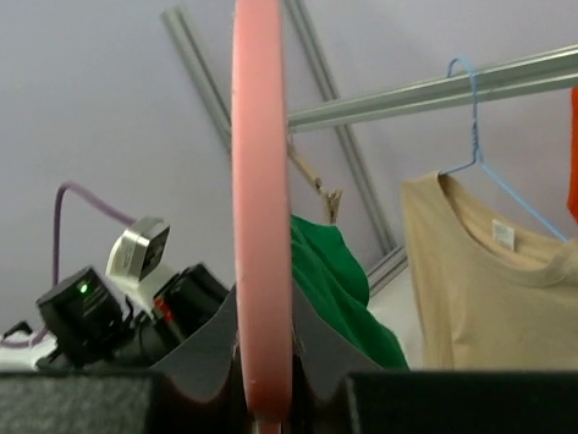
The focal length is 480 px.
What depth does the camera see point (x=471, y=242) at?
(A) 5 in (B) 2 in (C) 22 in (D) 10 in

C

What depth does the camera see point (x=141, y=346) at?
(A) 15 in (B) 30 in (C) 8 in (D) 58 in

A

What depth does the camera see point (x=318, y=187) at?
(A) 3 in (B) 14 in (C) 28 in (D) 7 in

C

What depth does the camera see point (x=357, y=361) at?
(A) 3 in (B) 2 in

A

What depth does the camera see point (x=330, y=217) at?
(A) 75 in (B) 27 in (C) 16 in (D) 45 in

B

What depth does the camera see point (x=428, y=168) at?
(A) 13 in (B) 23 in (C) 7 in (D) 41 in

D

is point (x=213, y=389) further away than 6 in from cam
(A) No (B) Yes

A

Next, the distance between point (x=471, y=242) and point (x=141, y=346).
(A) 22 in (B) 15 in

B

